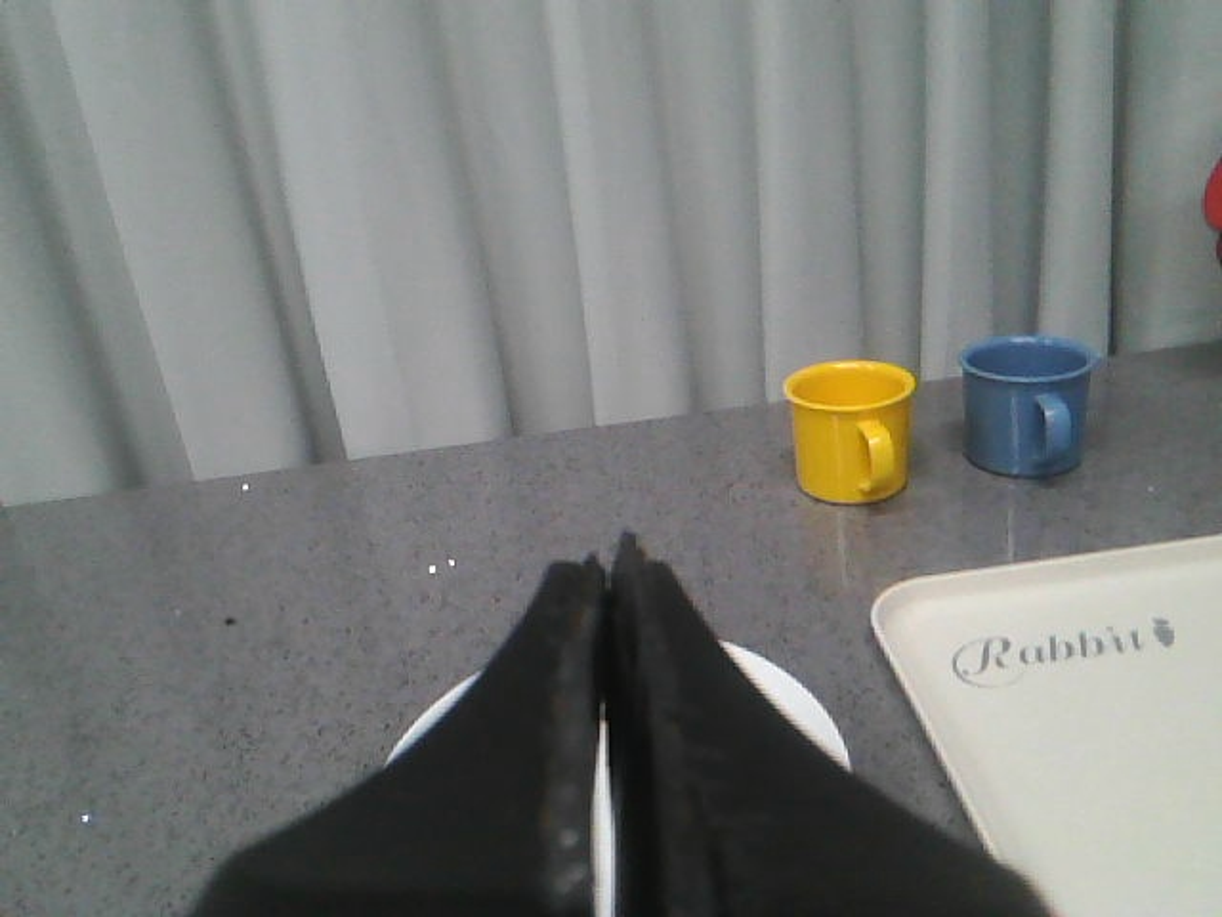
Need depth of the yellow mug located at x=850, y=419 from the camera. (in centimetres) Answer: 54.9 centimetres.
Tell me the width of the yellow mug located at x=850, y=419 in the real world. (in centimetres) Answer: 6.8 centimetres.
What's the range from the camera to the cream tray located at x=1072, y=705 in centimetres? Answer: 38.9 centimetres.
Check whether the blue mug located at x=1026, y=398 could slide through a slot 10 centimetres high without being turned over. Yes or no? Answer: Yes.
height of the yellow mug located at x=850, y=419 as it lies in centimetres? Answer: 6.8 centimetres.
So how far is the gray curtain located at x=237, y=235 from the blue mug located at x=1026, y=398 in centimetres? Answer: 54.7 centimetres.
